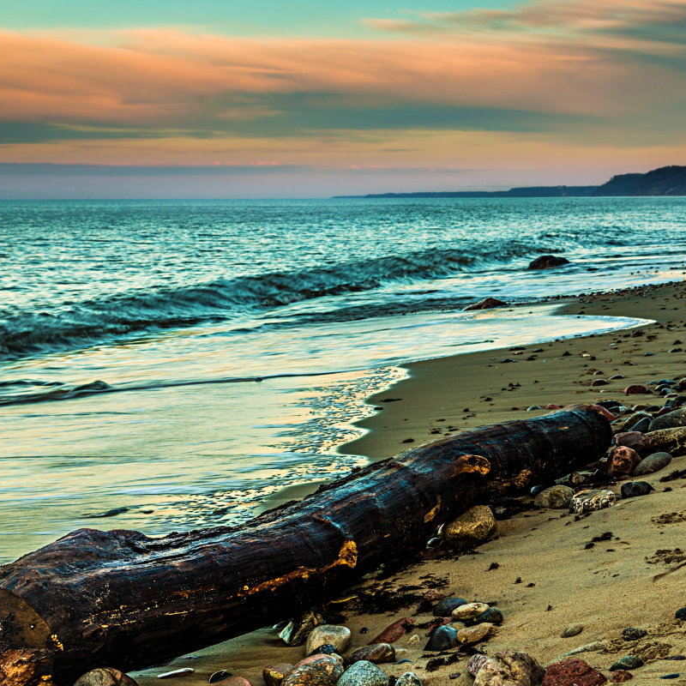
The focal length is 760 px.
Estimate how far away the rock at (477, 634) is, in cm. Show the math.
Opposite edges: (456, 639), (497, 627)
True span ≈ 17.4 cm
Span in pixels = √((497 − 456)² + (639 − 627)²) = 43 px
Depth = focal length × true span ÷ span in pixels = 760 × 17.4 ÷ 43 = 307.5 cm
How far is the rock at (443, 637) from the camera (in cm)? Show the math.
Opposite edges: (426, 644), (458, 644)
True span ≈ 13.5 cm
Span in pixels = 458 − 426 = 32 px
Depth = focal length × true span ÷ span in pixels = 760 × 13.5 ÷ 32 = 320.6 cm
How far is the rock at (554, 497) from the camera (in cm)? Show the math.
Opposite edges: (536, 496), (572, 498)
True span ≈ 22.8 cm
Span in pixels = √((572 − 536)² + (498 − 496)²) = 36 px
Depth = focal length × true span ÷ span in pixels = 760 × 22.8 ÷ 36 = 481.3 cm
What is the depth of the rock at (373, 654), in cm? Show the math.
Opposite edges: (346, 657), (396, 657)
True span ≈ 20.8 cm
Span in pixels = 396 − 346 = 50 px
Depth = focal length × true span ÷ span in pixels = 760 × 20.8 ÷ 50 = 316.2 cm
